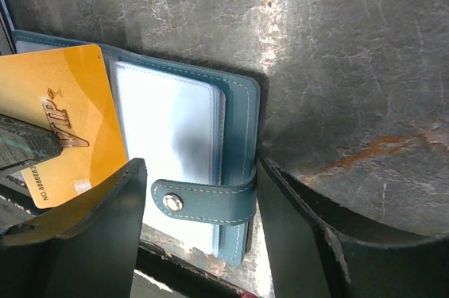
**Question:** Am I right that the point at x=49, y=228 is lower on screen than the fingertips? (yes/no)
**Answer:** Yes

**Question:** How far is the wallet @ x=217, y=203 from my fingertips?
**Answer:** 0.018 m

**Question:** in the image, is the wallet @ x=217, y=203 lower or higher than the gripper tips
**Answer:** Lower

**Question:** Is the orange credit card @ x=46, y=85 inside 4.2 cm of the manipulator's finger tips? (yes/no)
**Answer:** No

